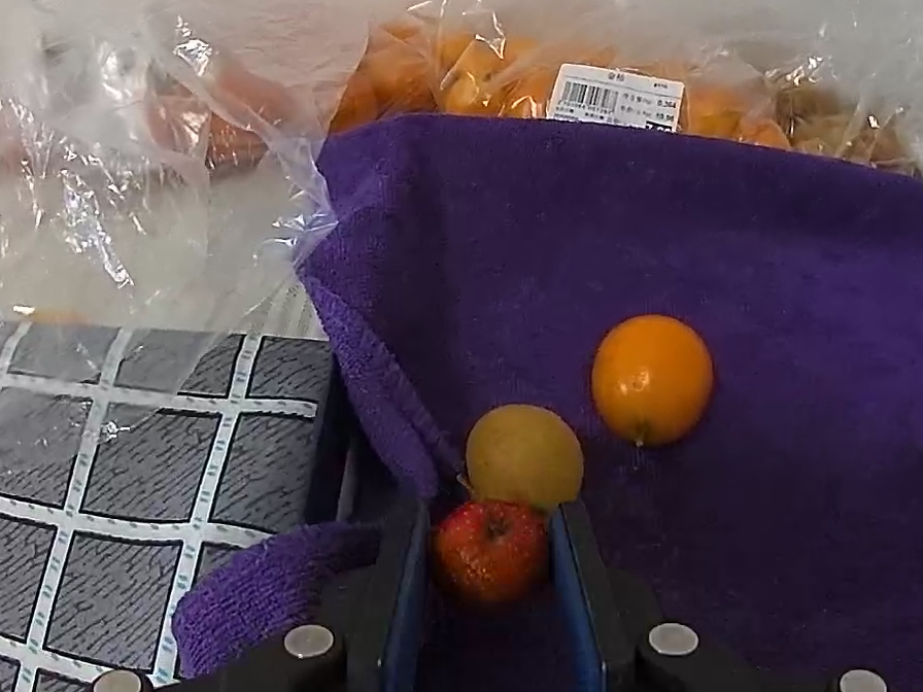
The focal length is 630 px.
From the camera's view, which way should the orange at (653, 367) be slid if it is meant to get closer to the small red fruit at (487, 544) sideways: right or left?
left
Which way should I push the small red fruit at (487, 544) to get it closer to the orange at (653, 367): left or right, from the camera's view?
right
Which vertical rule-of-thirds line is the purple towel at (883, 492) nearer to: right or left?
right
